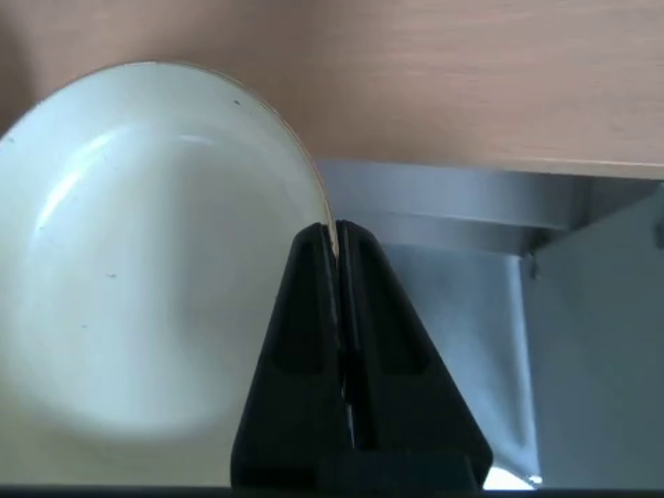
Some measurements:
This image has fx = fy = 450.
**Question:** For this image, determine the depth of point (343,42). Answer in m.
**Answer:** 0.221 m

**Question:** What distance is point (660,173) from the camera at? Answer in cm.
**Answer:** 18.3 cm

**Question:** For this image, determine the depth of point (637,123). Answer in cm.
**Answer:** 18.6 cm

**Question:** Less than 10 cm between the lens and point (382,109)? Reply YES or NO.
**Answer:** NO

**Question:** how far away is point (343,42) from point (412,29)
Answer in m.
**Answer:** 0.033 m

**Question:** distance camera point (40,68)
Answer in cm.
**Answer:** 26.5 cm

